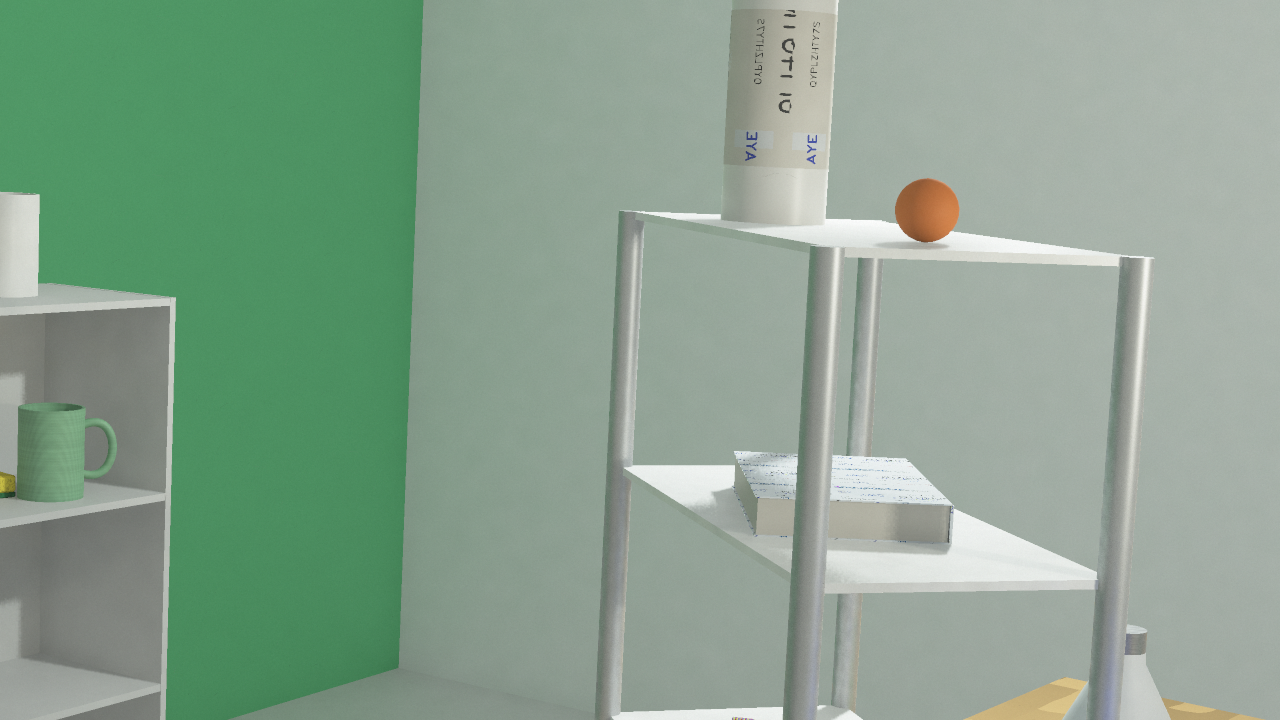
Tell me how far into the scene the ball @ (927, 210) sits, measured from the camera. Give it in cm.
125
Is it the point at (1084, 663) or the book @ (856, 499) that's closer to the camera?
book @ (856, 499)
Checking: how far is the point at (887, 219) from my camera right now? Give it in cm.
436
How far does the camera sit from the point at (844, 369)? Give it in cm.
444
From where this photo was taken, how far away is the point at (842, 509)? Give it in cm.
132
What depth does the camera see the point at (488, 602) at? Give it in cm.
501
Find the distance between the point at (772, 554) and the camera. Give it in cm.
127
